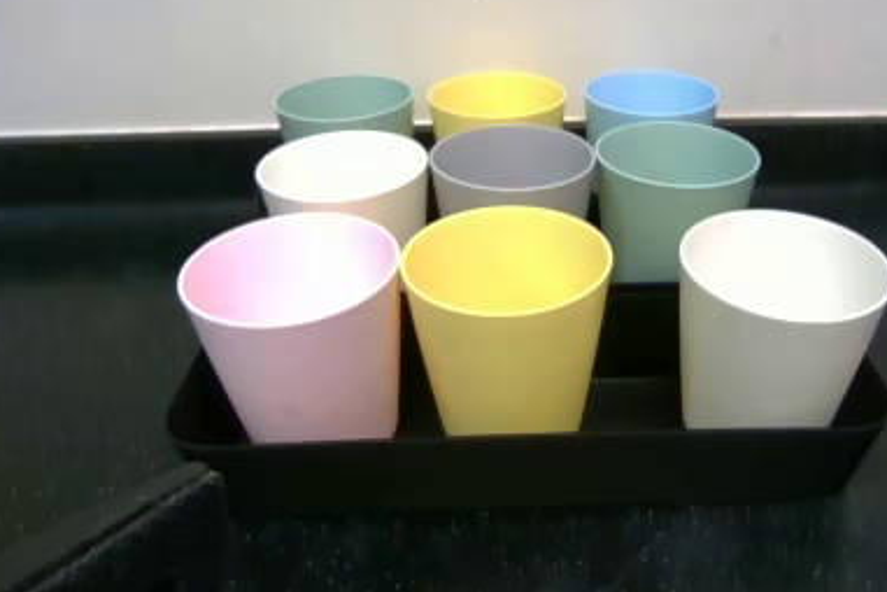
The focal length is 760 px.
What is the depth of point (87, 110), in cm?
46.5
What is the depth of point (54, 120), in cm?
46.8
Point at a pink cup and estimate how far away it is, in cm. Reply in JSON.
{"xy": [292, 327], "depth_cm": 23.7}
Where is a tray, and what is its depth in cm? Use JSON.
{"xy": [527, 469], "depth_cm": 27.3}
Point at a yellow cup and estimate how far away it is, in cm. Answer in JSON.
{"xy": [506, 315], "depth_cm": 24.3}
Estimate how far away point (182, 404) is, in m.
0.28
